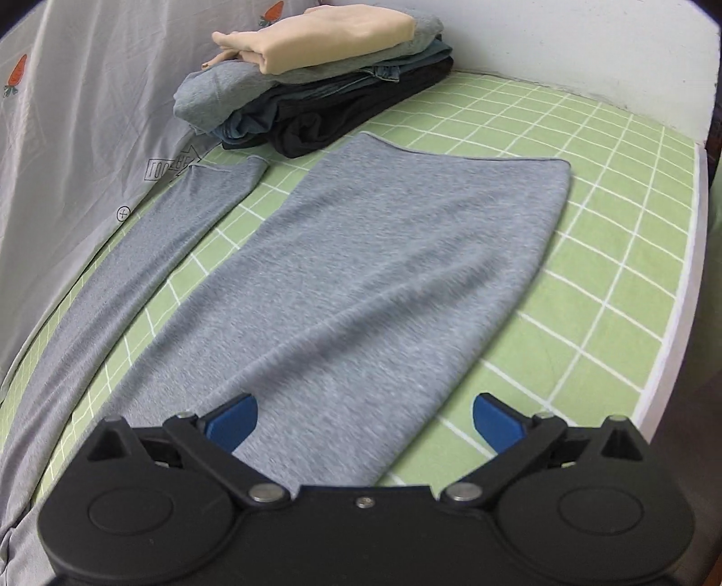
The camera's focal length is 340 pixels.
depth at the spot at pixel (112, 153) = 16 inches
lens-to-spot at pixel (197, 197) distance = 16 inches
the spot at pixel (585, 350) distance from the spot at pixel (500, 222) = 4 inches
the spot at pixel (248, 317) or the spot at pixel (254, 120) in front = the spot at pixel (248, 317)
more remote of the spot at pixel (585, 350) and the spot at pixel (500, 222) = the spot at pixel (500, 222)
sensor-to-spot at pixel (509, 72) distance = 15 inches
